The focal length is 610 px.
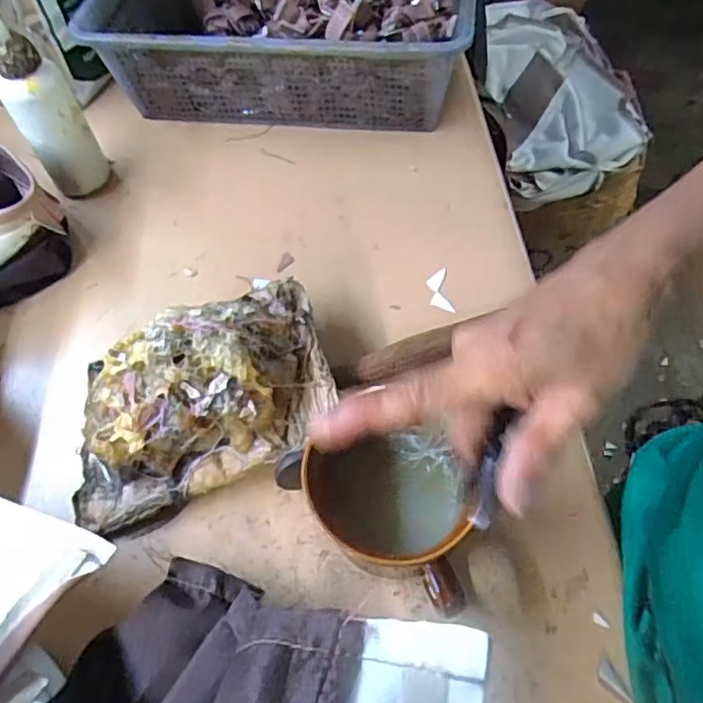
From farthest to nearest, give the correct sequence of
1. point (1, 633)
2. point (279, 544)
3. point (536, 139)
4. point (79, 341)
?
point (536, 139), point (79, 341), point (279, 544), point (1, 633)

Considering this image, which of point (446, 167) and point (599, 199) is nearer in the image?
point (446, 167)

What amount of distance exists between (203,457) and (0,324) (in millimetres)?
199

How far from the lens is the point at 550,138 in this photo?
104.6 cm

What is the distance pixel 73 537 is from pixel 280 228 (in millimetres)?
258

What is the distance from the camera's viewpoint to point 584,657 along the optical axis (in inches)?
11.79

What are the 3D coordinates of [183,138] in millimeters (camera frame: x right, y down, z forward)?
(-145, -184, 525)

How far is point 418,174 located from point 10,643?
1.309 feet

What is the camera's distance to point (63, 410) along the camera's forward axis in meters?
0.40

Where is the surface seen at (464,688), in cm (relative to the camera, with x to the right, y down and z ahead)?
(3.2, 9.4, 17.2)

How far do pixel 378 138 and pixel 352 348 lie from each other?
0.21m

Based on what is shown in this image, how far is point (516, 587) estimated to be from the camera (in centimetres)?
31.9

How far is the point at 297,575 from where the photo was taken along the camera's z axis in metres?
0.33

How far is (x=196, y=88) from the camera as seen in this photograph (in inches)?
19.80

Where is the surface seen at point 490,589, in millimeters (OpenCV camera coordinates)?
(72, 124, 319)

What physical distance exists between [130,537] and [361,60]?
356 mm

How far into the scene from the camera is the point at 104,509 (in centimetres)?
34.7

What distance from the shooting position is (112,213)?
0.49m

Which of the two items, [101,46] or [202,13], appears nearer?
[101,46]

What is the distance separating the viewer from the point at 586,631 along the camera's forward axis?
1.000 feet

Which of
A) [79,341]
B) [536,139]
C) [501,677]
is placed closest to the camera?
[501,677]

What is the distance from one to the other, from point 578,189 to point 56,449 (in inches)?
35.38

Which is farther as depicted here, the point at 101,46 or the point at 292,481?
the point at 101,46
